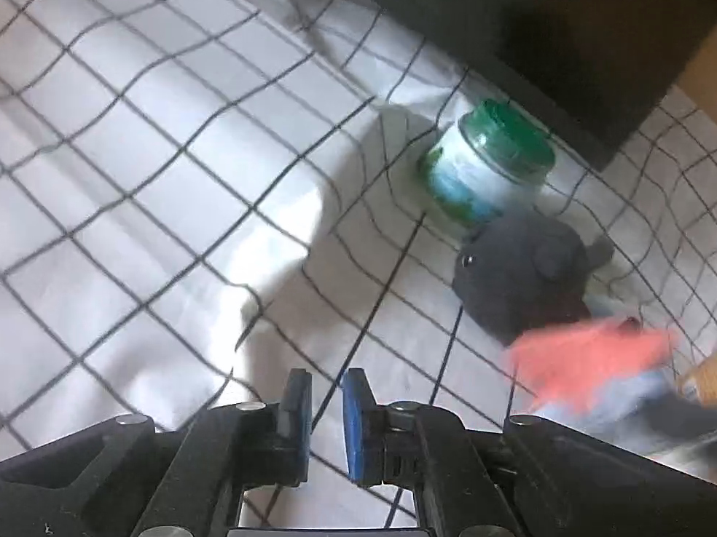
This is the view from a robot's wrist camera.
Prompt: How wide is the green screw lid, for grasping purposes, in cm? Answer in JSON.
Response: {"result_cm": 6.3}

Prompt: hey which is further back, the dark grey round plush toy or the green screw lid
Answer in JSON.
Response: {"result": "green screw lid"}

